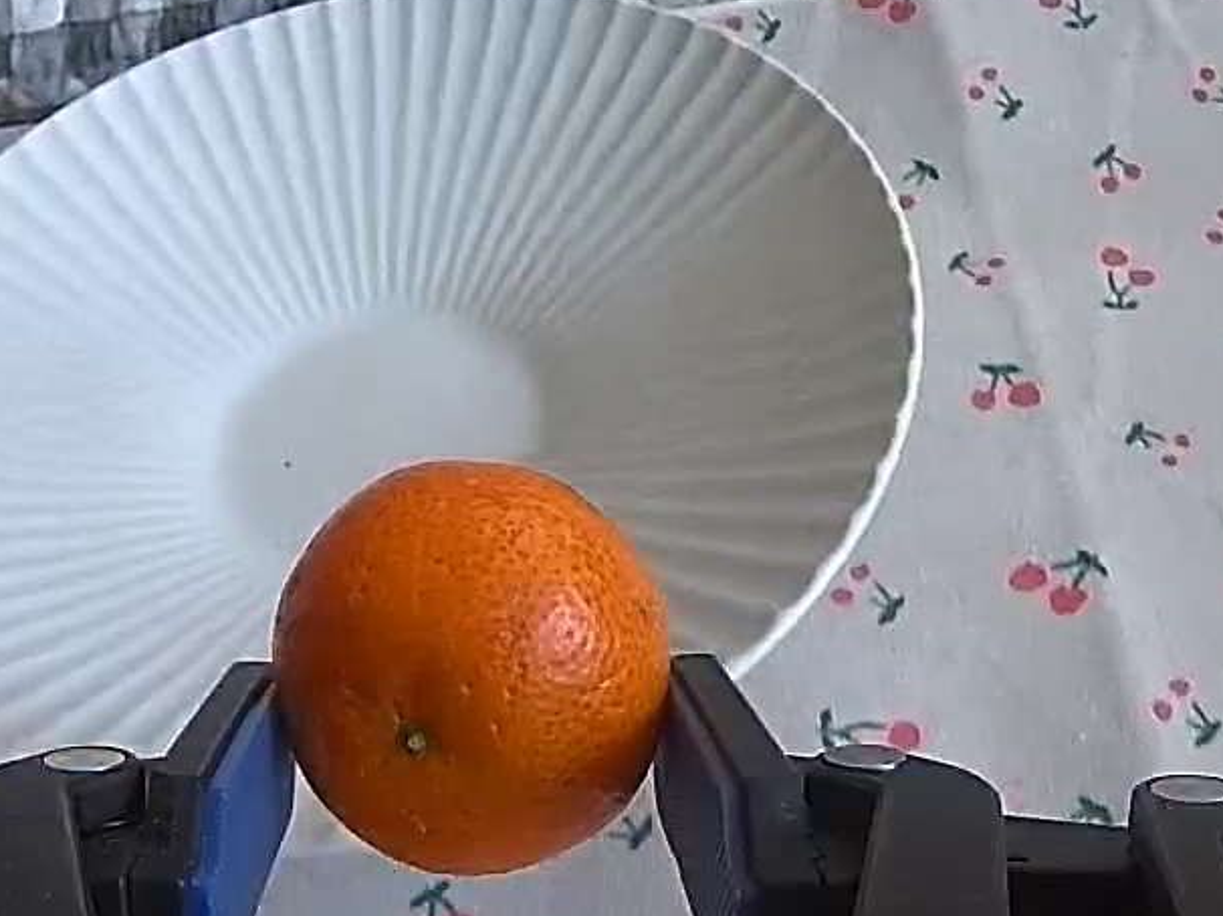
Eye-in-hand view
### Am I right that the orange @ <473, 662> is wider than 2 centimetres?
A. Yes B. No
A.

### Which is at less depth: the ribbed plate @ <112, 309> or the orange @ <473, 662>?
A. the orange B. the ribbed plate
A.

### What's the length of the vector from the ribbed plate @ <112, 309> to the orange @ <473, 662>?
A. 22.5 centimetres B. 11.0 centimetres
A.

